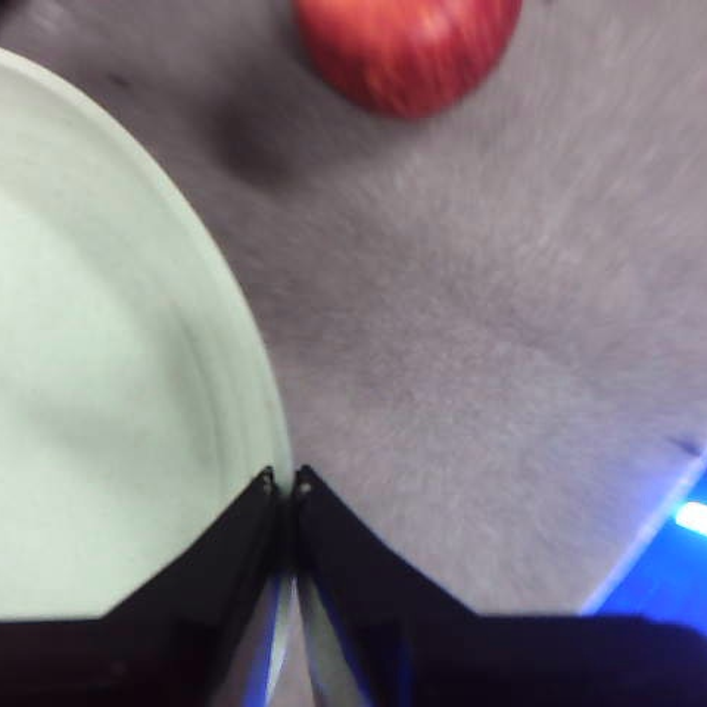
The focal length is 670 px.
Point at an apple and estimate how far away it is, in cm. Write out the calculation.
Location: (404, 58)
Edges: (312, 58), (498, 58)
Size in the image = 498 - 312 = 186 px
Physical size ≈ 5.9 cm
Depth = focal length · physical size / size in the image = 670 · 5.9 / 186 = 21.3 cm
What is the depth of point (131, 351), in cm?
15.9
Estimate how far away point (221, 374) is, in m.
0.150
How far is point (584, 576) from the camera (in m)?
0.226
